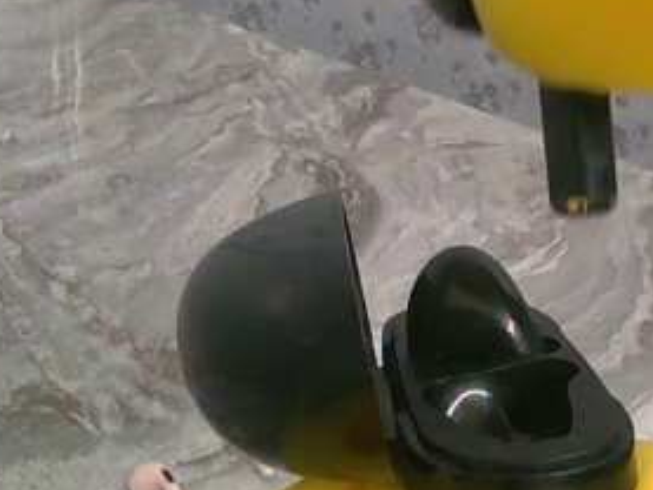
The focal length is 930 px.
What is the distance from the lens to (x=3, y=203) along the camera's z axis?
57.2cm

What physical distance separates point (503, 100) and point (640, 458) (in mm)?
727

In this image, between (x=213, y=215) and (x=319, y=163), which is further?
(x=319, y=163)

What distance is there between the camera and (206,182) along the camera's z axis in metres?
0.608

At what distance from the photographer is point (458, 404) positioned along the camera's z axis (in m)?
0.085

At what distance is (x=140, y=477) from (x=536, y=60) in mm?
381

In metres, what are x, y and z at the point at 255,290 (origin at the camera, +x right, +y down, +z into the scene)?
(-0.005, 0.004, 0.079)

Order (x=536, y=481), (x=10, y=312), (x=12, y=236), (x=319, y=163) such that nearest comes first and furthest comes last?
(x=536, y=481) → (x=10, y=312) → (x=12, y=236) → (x=319, y=163)

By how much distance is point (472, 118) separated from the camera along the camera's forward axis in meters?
0.708

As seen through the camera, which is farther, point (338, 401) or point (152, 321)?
point (152, 321)

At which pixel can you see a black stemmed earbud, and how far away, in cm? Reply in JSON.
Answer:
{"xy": [576, 147], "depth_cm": 7.4}

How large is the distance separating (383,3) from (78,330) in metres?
0.421

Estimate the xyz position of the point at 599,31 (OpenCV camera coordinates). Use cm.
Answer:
(2.0, -1.6, 6.5)

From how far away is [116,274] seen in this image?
53.2cm

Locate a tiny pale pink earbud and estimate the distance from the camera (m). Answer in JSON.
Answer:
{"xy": [161, 481], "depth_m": 0.415}

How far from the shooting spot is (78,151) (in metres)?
0.621

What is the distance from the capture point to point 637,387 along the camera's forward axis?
0.495m

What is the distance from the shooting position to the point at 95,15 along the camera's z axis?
77.5 cm

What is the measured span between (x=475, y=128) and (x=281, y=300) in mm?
636
